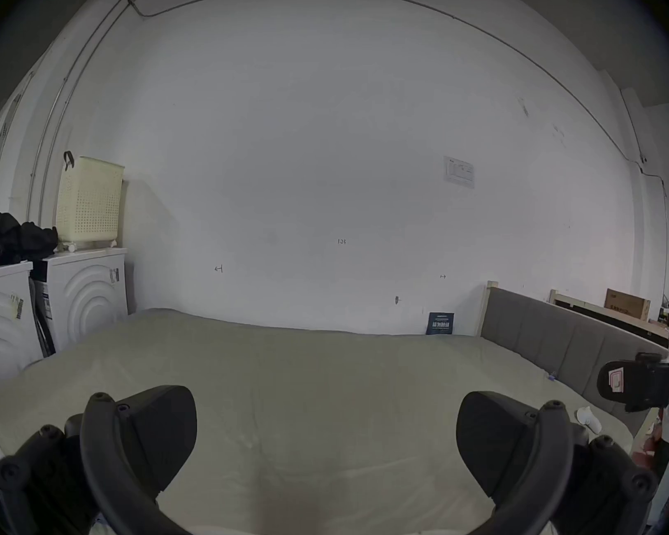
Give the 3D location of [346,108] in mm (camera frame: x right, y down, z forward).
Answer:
(72, -905, 1138)

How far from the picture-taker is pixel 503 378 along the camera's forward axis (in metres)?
0.702

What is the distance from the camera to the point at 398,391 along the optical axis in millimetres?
664

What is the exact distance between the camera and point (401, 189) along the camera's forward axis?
3.975 ft

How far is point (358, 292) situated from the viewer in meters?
1.241

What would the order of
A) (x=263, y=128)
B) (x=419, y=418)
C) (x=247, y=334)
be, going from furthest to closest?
(x=263, y=128) > (x=247, y=334) > (x=419, y=418)

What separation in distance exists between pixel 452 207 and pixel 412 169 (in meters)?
0.324

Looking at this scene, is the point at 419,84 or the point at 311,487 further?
the point at 419,84

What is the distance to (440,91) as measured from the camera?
116.3cm

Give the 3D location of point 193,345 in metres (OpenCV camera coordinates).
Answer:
(-0.561, 0.304, 0.782)

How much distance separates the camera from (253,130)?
1.110m

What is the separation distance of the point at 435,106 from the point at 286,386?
1.682m

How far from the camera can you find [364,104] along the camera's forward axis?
1.143m

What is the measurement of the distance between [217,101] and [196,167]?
443 mm

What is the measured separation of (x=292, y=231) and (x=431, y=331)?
39.08 inches

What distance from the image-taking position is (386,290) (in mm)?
1256

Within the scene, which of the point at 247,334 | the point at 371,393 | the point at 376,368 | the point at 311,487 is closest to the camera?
the point at 311,487

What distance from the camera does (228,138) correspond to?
3.613 feet

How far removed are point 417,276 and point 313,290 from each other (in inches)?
23.03

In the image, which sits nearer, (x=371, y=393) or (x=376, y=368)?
(x=371, y=393)

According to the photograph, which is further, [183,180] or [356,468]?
[183,180]

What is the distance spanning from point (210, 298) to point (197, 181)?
665 millimetres

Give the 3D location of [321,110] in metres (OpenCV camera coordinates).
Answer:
(-0.070, -0.882, 1.128)
